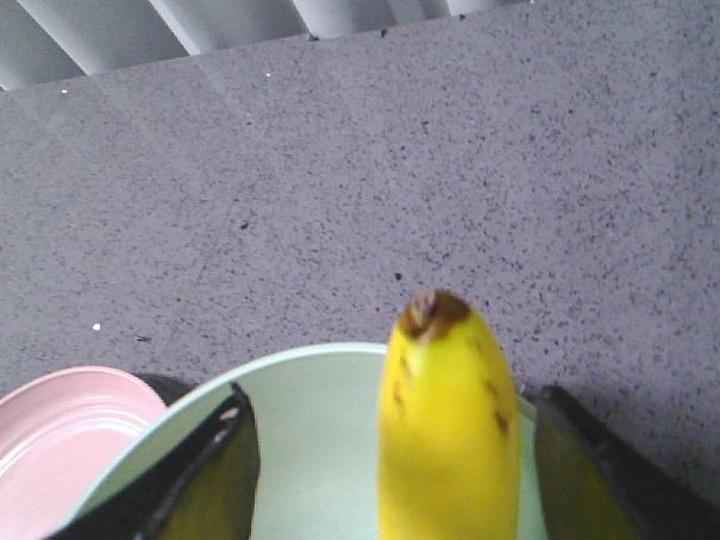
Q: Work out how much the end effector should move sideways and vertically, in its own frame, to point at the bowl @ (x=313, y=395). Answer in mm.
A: Aligning the claw with the bowl @ (x=313, y=395) in the gripper's own frame takes 24 mm to the left and 39 mm down.
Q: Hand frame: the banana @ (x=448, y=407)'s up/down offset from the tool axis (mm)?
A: 8 mm up in the wrist view.
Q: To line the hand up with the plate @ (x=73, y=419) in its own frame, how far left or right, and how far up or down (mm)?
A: Shift 176 mm to the left and 125 mm down.
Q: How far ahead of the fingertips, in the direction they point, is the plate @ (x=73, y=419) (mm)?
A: 189 mm ahead.
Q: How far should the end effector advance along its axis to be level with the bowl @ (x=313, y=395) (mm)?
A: 75 mm more.
